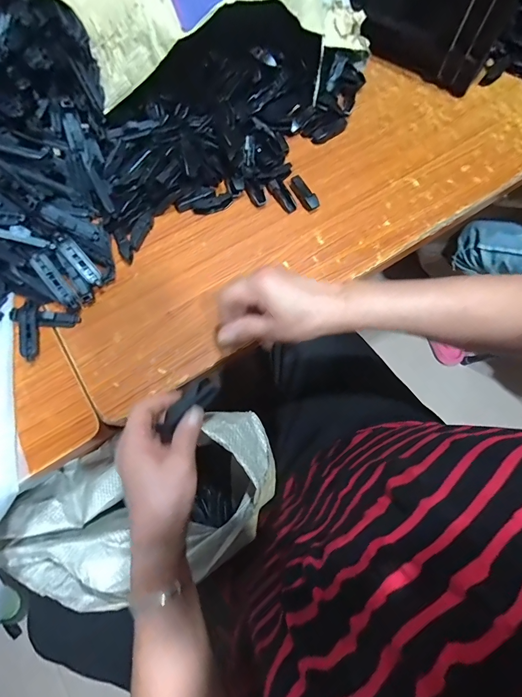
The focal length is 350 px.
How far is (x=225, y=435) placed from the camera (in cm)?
42.1

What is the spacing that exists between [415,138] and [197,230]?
13.11 inches

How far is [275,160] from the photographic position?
0.463 meters

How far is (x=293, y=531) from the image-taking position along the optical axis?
13.46 inches

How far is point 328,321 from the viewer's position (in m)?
0.322

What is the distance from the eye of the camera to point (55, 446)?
15.24 inches

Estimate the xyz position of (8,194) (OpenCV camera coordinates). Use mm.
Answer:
(-291, -177, 406)

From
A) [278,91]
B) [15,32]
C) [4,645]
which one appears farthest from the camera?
[4,645]

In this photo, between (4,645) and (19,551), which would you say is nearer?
(19,551)

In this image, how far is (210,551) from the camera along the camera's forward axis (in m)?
0.419

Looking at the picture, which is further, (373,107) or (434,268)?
(434,268)

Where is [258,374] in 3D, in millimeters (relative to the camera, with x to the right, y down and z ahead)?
(-6, 53, 728)

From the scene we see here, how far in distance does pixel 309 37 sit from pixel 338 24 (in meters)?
0.044

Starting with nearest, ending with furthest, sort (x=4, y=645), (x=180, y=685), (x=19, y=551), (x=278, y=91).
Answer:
(x=180, y=685)
(x=19, y=551)
(x=278, y=91)
(x=4, y=645)

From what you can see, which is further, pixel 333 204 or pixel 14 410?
pixel 333 204

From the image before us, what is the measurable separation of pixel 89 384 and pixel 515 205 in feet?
2.550

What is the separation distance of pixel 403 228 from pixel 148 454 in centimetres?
40.4

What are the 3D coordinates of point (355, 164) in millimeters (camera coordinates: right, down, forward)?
(129, -252, 484)

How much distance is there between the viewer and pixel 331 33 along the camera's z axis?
46.3cm

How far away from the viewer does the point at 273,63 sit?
467mm

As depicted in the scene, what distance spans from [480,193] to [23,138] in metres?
0.570

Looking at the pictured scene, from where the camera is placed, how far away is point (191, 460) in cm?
31.9

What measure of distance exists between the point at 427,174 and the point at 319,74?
0.200m
